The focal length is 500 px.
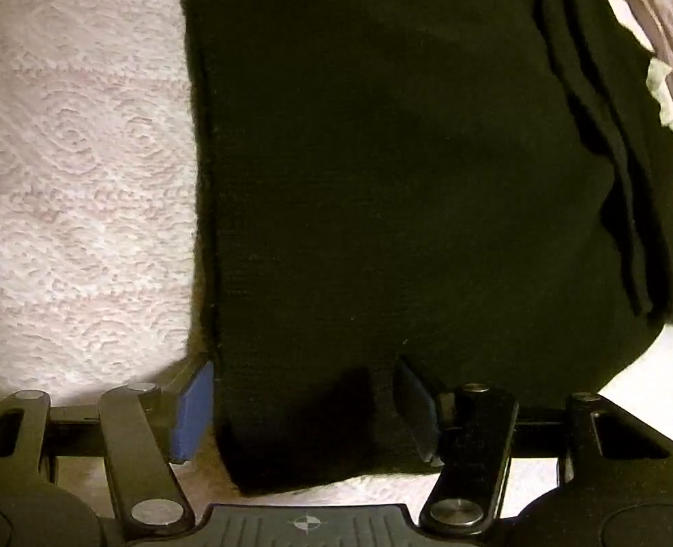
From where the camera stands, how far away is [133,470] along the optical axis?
6.7 centimetres

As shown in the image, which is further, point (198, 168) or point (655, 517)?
point (198, 168)

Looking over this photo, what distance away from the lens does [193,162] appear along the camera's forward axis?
0.16 m

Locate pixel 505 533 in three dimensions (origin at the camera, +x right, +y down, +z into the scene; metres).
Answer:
(0.022, 0.033, 0.056)

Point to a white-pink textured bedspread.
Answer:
(48, 112)

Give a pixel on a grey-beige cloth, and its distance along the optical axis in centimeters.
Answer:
(669, 31), 57.7 centimeters

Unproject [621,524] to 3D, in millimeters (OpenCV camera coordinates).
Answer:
(38, 33, 52)

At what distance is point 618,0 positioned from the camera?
556 mm

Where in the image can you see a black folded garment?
[376, 99]

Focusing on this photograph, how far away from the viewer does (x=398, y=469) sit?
15.5 centimetres

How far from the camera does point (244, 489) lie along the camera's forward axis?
0.14 m

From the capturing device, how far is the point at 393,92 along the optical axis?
198 mm

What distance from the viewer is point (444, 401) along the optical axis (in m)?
0.10

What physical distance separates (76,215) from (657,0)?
82.2cm

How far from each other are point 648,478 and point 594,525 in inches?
0.59

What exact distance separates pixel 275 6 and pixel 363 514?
184mm

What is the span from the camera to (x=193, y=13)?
0.17 metres

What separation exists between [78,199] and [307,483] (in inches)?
4.29

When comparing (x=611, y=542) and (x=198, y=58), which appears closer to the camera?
(x=611, y=542)
